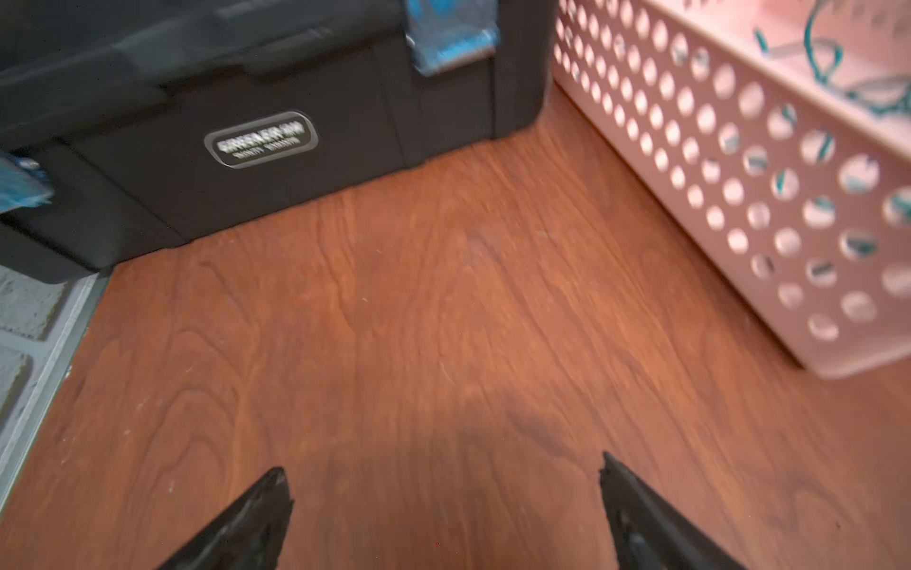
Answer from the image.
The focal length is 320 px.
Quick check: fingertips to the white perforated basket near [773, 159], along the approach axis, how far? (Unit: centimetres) Around 6.8cm to go.
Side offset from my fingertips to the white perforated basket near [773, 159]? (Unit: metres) For the white perforated basket near [773, 159]: 0.124m to the right.
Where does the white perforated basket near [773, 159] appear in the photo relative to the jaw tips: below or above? In the photo, the white perforated basket near [773, 159] is above the jaw tips.
